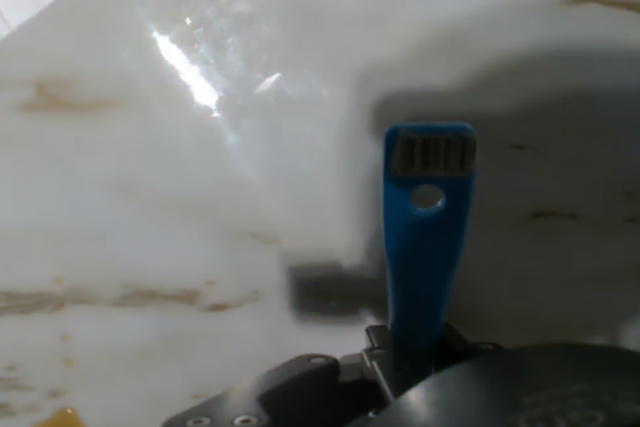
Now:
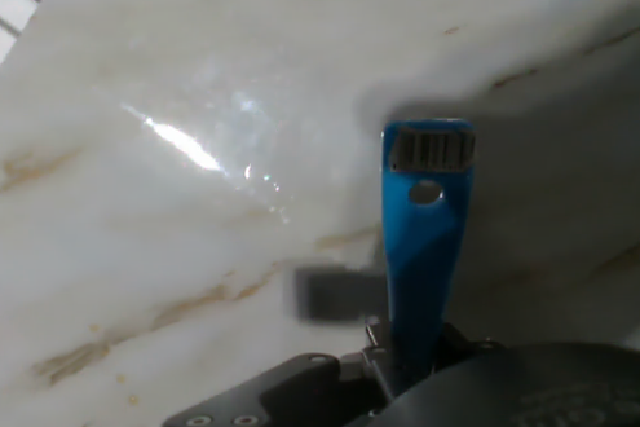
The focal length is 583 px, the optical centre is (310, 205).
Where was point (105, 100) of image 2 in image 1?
[167, 66]
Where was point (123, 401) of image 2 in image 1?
[58, 359]
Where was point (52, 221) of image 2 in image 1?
[63, 161]
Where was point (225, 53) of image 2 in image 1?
[305, 74]
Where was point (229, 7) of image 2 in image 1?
[329, 31]
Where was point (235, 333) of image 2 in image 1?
[195, 341]
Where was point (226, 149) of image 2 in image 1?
[265, 166]
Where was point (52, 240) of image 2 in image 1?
[55, 178]
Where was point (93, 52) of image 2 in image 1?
[176, 15]
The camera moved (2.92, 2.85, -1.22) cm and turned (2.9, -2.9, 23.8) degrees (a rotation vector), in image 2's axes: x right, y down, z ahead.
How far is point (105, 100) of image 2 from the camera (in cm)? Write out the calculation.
In image 1: (167, 66)
Lens distortion: small
Corrected for the turn = (167, 66) rotated by (-2.9, 2.9, -23.8) degrees = (161, 159)
Shift in y = 159 - 100 = 59 px
Pixels from centre = 159 - 205 = -46 px
Depth = (focal length * move down - pixels from centre * move ahead) / shift = (583 * 2.85 - (-46) * (-1.22)) / 59 = (1661.55 - 56.12) / 59 = 1605.43 / 59 = 27.2 cm
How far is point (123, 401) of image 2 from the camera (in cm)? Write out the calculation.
In image 1: (58, 359)
Lens distortion: small
Corrected for the turn = (58, 359) rotated by (-2.9, 2.9, -23.8) degrees = (176, 471)
Shift in y = 471 - 401 = 70 px
Pixels from centre = 471 - 205 = 266 px
Depth = (focal length * move down - pixels from centre * move ahead) / shift = (583 * 2.85 - 266 * (-1.22)) / 70 = (1661.55 - (-324.52)) / 70 = 1986.07 / 70 = 28.4 cm
